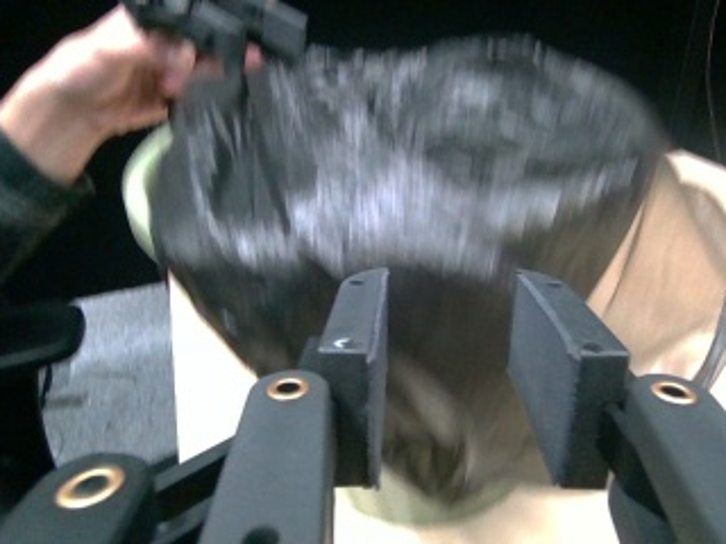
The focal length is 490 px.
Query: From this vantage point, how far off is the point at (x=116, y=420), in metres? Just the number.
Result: 1.283
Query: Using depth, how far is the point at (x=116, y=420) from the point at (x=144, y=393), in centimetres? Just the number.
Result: 9.1
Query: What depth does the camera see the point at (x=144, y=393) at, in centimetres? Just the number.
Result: 134.6
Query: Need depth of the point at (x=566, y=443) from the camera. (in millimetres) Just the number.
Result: 73
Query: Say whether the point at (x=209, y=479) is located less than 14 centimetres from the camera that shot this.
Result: yep
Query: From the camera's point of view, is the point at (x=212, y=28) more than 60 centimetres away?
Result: nope
